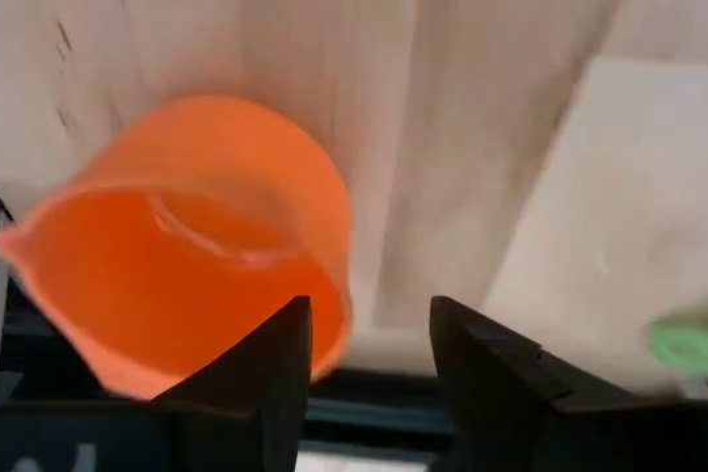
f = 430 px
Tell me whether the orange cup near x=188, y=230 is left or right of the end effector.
Left
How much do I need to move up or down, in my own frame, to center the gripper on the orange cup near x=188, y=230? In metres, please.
Up 0.005 m
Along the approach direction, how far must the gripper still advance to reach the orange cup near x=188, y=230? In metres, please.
0.050 m
